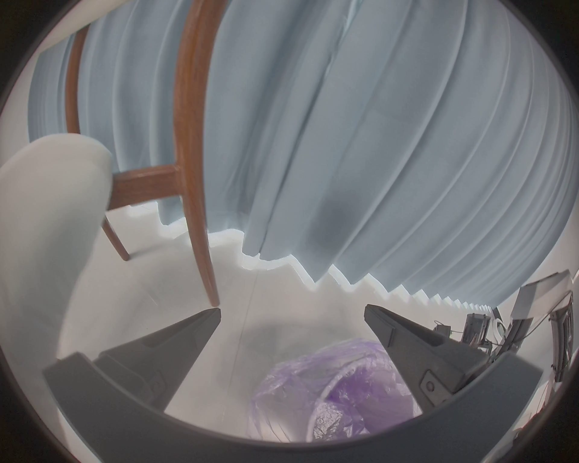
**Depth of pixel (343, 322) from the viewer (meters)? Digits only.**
0.488

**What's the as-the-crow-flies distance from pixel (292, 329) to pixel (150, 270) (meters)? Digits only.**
0.476

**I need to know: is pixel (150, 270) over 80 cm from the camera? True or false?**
false

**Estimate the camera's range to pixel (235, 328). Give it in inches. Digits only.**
14.7

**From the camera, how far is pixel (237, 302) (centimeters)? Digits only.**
42.9

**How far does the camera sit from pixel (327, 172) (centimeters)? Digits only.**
37.2

